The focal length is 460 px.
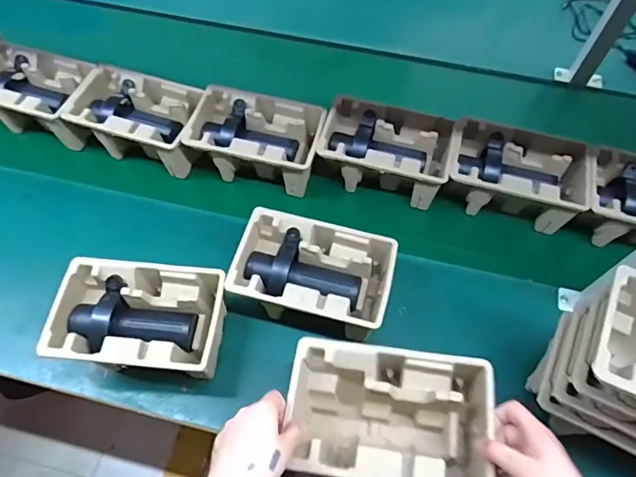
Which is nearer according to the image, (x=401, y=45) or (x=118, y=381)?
(x=118, y=381)

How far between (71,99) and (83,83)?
45 mm

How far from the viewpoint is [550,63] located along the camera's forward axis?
45.73 inches

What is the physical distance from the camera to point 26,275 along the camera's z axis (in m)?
0.821

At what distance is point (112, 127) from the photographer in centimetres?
79.4

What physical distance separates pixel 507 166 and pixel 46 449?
140.1cm

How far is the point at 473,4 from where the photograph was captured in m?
1.235

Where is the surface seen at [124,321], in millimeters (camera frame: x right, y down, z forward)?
(-268, 115, 636)

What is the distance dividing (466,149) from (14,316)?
825mm

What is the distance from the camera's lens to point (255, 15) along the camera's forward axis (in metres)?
1.449

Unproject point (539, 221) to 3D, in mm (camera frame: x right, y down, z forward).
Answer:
(385, -30, 797)

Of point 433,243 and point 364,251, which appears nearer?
point 364,251

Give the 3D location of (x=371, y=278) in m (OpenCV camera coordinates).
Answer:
(0.086, 0.064, 0.741)

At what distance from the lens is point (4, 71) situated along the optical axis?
0.884 meters

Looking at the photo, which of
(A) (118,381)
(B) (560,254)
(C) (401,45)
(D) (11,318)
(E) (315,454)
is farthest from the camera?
(C) (401,45)

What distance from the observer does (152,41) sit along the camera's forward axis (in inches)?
62.41

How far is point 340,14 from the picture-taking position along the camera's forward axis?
1.367 meters

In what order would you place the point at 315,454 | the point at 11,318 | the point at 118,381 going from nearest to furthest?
the point at 315,454 < the point at 118,381 < the point at 11,318

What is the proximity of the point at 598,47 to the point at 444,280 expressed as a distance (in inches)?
22.46

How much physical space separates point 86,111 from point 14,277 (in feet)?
1.055

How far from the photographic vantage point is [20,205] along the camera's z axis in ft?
2.784

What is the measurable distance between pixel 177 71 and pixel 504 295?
1390 mm

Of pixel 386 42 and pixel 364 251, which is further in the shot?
pixel 386 42
